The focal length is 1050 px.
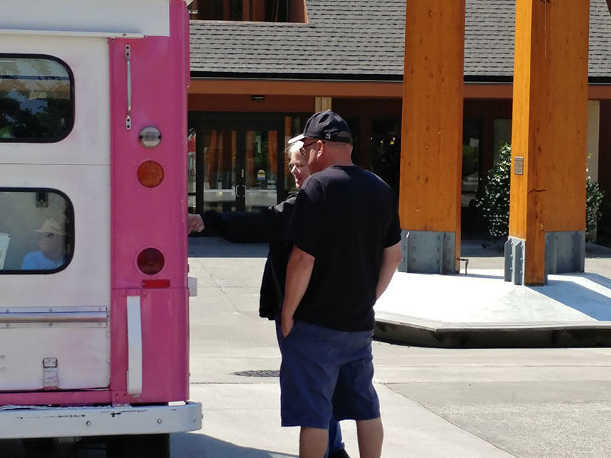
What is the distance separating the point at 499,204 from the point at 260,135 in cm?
594

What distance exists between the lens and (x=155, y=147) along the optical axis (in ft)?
15.0

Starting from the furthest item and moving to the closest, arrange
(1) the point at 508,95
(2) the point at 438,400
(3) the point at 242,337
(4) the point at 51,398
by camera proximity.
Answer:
(1) the point at 508,95 > (3) the point at 242,337 > (2) the point at 438,400 > (4) the point at 51,398

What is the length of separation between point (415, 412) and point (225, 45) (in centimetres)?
1457

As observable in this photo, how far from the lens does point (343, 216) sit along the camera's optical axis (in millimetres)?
4569

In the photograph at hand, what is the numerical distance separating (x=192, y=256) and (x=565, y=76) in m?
9.00

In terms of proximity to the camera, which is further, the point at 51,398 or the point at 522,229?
the point at 522,229

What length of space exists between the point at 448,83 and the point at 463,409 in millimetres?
5277

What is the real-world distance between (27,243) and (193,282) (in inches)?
33.6

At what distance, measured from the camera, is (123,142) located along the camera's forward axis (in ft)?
14.9

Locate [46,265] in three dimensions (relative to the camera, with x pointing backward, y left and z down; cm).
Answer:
(-452, 111, 16)

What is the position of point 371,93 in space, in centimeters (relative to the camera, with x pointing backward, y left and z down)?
(-2020, -128, -262)

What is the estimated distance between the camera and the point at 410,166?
12010 mm

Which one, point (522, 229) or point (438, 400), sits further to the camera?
point (522, 229)

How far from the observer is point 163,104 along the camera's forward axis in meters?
4.59

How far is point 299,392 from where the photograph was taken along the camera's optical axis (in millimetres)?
4582

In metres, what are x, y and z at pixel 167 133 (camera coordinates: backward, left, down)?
(-4.59, 0.60, -0.42)

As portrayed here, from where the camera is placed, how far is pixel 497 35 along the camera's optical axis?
21.5 m

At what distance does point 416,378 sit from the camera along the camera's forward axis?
8.53 m

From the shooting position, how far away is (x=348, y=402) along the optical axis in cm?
477

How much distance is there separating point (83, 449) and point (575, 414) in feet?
10.8

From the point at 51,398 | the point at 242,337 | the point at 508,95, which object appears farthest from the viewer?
the point at 508,95

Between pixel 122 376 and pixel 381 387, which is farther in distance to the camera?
pixel 381 387
